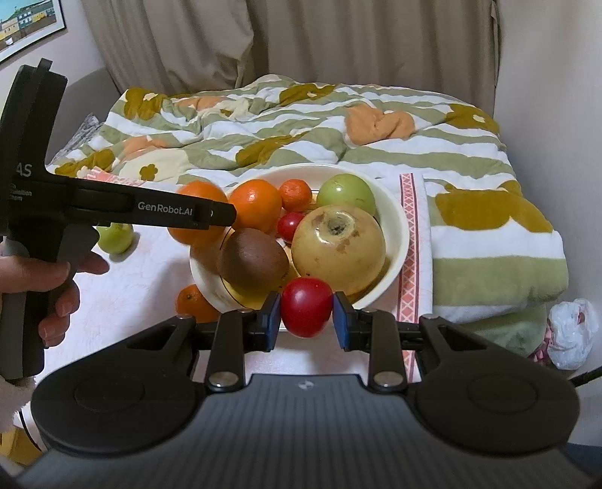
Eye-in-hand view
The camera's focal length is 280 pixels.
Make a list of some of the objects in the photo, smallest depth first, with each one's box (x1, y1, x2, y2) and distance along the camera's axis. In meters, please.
orange fruit: [175, 284, 220, 323], 0.218 m
orange fruit: [168, 181, 227, 245], 0.225 m
green apple: [316, 173, 377, 216], 0.251 m
white bowl: [190, 163, 409, 312], 0.257 m
orange fruit: [228, 179, 282, 234], 0.264 m
green apple: [96, 223, 134, 254], 0.286 m
orange fruit: [279, 179, 313, 212], 0.288 m
patterned blanket: [52, 75, 568, 322], 0.352 m
beige curtain: [82, 0, 498, 114], 0.946 m

